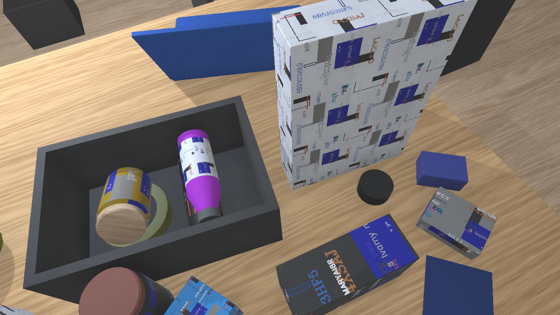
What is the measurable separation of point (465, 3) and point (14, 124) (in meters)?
0.79

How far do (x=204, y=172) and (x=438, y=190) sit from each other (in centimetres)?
35.7

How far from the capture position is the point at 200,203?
438mm

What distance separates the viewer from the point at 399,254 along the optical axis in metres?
0.39

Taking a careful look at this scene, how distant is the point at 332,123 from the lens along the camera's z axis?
1.401 feet

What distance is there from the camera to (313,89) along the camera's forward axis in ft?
1.18

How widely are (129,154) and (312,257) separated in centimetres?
33.1

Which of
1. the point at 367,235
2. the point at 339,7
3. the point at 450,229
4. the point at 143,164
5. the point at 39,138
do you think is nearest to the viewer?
the point at 339,7

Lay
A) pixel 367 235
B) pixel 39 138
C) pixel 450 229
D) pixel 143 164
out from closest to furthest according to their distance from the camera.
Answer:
pixel 367 235, pixel 450 229, pixel 143 164, pixel 39 138

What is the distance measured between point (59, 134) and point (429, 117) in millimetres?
713

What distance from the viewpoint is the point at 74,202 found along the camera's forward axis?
0.50 metres

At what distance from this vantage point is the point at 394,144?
0.54 meters

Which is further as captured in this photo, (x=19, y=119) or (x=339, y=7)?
(x=19, y=119)

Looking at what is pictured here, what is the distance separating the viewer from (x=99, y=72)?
28.51 inches

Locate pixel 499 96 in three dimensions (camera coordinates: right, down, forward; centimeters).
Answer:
(112.6, -31.2, 167.7)

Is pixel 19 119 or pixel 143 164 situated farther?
pixel 19 119

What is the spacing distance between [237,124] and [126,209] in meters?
0.21

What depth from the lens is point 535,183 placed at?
1.41 m

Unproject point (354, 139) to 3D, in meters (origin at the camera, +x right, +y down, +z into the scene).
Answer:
(0.108, -0.027, 0.478)

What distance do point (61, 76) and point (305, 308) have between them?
0.71m

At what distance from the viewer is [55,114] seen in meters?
0.66

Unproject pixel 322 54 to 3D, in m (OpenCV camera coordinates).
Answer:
(0.042, -0.102, 0.323)

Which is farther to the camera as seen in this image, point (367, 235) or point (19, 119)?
point (19, 119)
